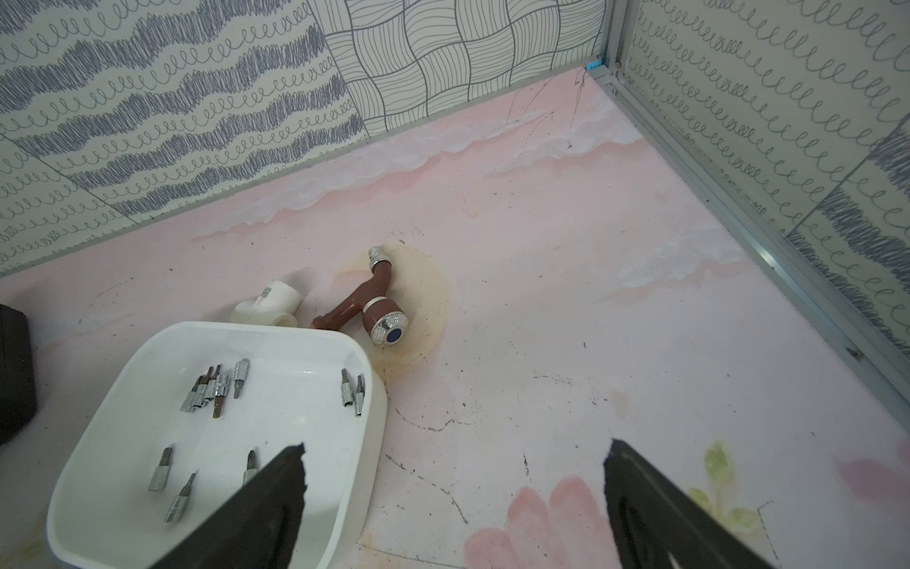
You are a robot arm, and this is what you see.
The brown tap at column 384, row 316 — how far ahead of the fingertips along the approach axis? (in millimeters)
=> That'd be 181 millimeters.
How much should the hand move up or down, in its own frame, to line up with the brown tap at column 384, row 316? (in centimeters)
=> Shift 7.1 centimeters down.
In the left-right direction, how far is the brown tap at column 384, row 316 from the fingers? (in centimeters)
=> Something like 6.3 centimeters left.
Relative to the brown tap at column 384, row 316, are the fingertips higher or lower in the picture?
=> The fingertips are lower in the picture.
